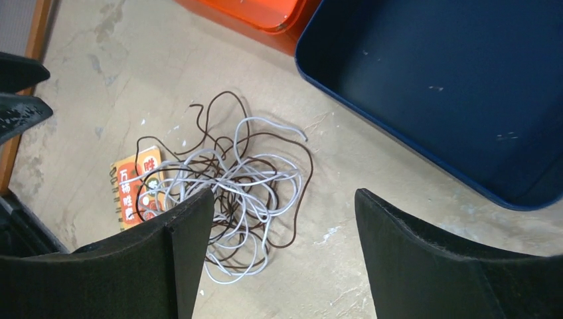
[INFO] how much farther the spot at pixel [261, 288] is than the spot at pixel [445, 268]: 0.217m
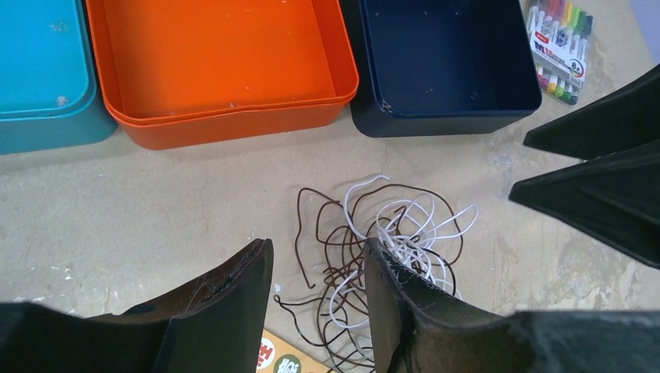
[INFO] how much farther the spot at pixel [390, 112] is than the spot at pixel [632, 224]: 0.099m
